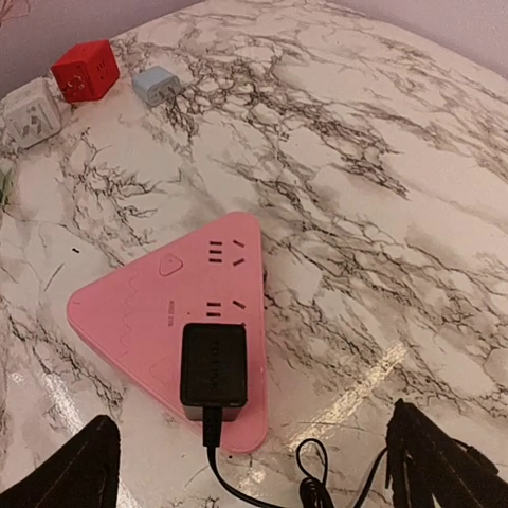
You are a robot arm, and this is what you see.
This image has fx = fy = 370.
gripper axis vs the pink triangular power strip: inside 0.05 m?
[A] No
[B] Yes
A
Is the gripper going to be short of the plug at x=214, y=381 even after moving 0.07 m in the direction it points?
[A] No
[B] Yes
A
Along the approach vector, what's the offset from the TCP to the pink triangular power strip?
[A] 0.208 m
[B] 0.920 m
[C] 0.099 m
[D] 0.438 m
C
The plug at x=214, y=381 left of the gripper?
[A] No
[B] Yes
B
